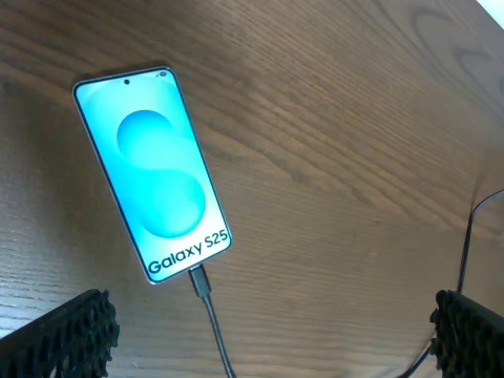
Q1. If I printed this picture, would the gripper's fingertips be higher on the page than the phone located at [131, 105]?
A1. No.

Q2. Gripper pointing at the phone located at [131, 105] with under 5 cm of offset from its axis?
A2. No.

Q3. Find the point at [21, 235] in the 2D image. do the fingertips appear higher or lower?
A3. Lower.

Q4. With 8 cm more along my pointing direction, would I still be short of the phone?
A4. Yes.

